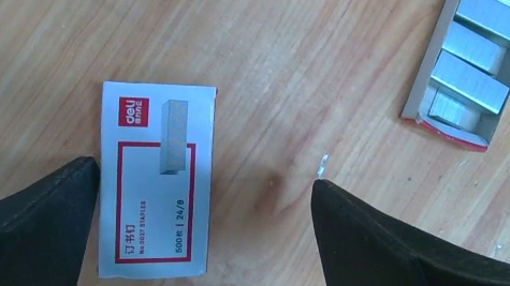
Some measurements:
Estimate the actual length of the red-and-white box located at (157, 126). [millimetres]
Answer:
72
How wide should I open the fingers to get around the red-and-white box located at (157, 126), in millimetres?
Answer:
39
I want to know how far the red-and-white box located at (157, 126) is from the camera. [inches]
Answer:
5.7
